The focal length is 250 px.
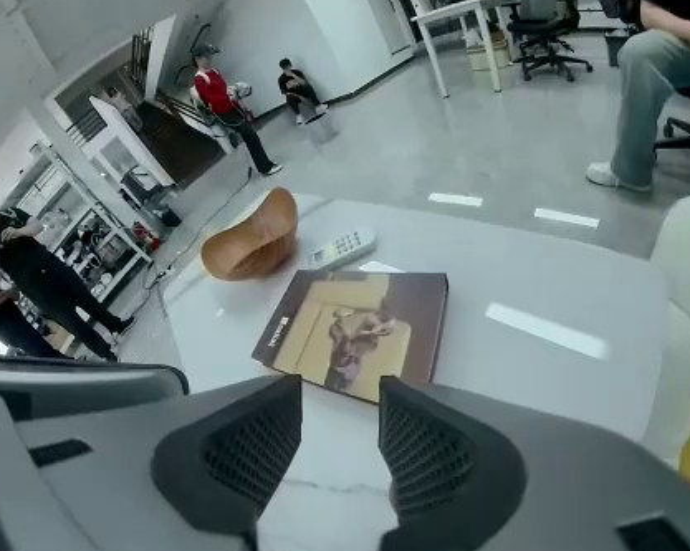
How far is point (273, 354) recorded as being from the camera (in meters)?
0.321

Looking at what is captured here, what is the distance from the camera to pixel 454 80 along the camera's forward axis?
2110 mm

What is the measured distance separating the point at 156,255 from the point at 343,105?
10.911 ft

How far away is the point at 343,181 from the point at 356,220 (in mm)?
1237

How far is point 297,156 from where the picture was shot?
2.451 metres

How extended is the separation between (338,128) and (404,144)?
4.221 feet

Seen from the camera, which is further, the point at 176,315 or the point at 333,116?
the point at 333,116

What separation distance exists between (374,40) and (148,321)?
5183 mm

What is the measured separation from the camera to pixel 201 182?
3167 millimetres

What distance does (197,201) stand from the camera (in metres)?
3.217

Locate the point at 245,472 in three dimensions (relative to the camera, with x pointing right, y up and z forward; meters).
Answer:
(-0.032, -0.065, 0.069)

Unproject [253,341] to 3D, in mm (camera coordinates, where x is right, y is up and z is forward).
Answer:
(-151, -112, 402)

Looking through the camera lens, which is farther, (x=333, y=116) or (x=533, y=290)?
(x=333, y=116)

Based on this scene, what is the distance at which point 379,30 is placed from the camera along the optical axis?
3275mm

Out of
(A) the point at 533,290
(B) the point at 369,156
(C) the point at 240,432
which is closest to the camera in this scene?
(C) the point at 240,432

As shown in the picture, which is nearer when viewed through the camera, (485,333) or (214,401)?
(214,401)

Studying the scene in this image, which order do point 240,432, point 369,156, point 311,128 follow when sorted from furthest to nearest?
point 311,128, point 369,156, point 240,432

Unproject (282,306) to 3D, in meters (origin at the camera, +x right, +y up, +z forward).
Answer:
(-0.095, -0.048, 0.373)

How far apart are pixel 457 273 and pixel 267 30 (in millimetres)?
5068

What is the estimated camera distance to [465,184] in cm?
105.2

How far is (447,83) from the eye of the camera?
6.887 ft

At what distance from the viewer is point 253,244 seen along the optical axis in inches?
21.55

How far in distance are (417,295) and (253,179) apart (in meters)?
2.817
